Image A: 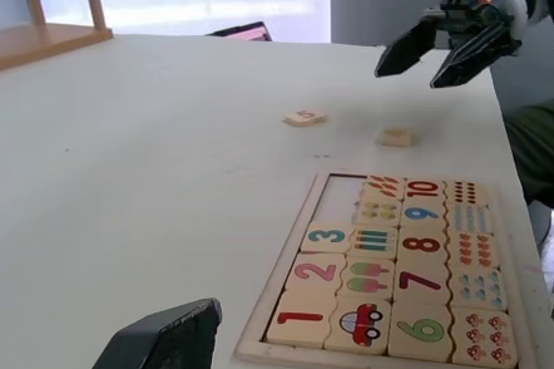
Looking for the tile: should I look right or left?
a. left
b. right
b
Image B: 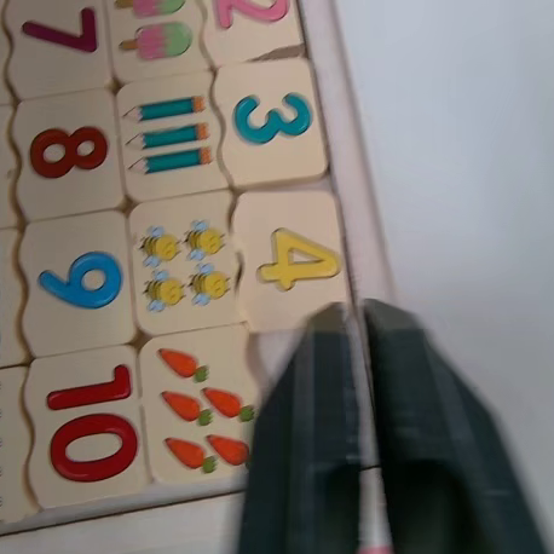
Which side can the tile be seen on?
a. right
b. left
b
